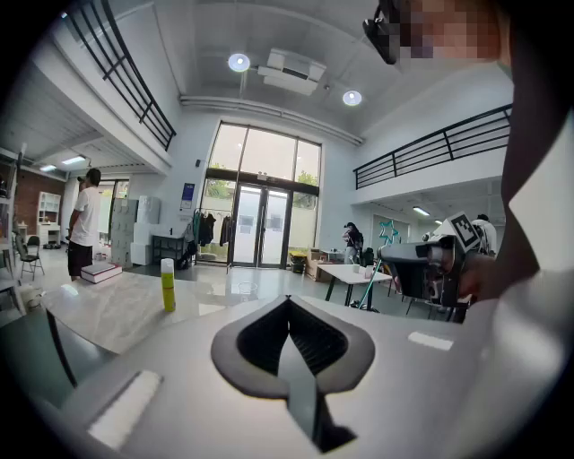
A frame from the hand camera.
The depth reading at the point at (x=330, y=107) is 3.7 m.
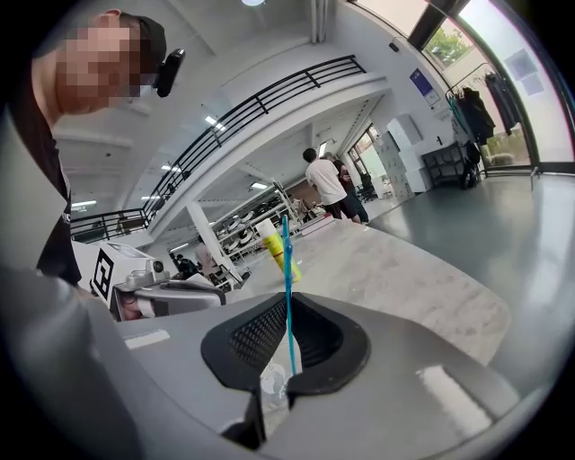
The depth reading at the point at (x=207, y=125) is 4.1 m.
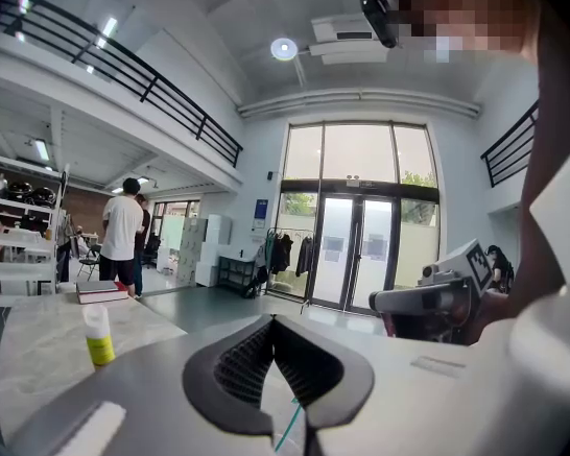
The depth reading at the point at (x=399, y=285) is 2.6 m.
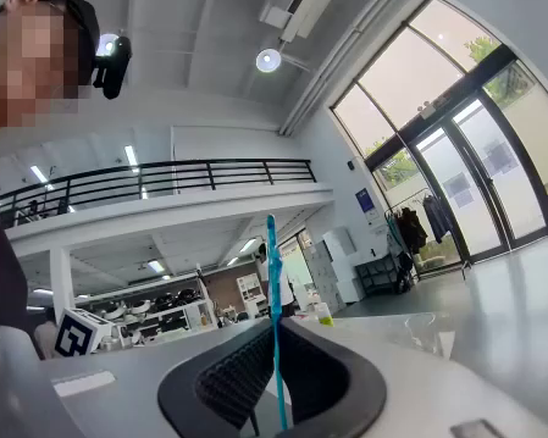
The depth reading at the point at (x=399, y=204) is 3.1 m.
